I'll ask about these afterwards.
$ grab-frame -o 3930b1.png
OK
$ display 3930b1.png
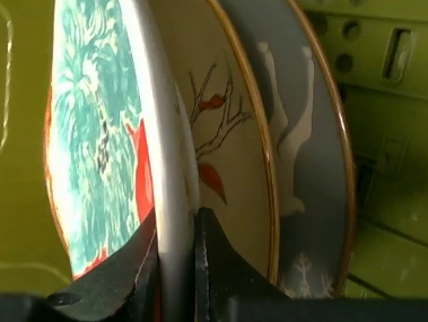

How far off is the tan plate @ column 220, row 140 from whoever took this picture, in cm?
15.5 centimeters

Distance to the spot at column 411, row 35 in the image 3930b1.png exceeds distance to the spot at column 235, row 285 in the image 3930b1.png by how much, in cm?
11.2 centimeters

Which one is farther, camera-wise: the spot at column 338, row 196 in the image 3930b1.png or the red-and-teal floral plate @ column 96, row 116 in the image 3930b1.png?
The red-and-teal floral plate @ column 96, row 116 in the image 3930b1.png

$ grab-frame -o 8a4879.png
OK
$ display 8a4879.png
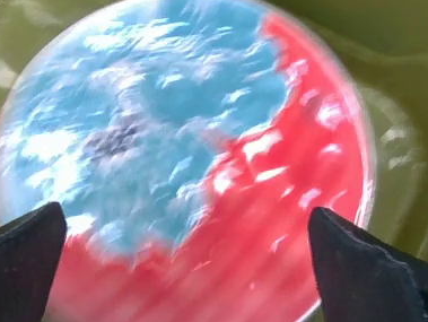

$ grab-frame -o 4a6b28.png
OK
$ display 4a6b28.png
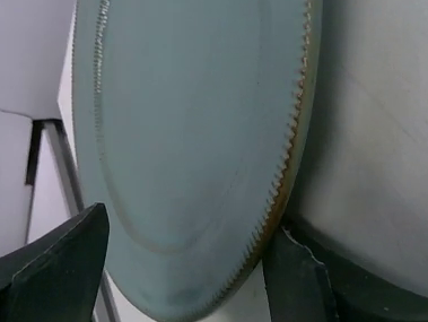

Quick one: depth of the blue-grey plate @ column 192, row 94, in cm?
17.5 centimeters

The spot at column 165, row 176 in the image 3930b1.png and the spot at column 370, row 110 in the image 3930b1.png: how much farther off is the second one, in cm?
10.6 centimeters

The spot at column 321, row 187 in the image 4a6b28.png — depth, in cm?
12.7 centimeters

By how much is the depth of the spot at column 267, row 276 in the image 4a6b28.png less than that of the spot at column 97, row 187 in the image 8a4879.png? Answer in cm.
12.3 centimeters

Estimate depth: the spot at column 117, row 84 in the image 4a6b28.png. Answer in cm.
24.0 centimeters

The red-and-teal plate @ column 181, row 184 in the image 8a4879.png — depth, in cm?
26.8 centimeters

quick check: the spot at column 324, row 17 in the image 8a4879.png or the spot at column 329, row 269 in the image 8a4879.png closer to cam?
The spot at column 329, row 269 in the image 8a4879.png

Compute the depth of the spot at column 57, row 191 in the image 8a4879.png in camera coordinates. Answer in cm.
26.2 centimeters

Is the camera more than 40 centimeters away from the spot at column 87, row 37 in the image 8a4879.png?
No

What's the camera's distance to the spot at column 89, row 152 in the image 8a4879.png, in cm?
27.0 centimeters

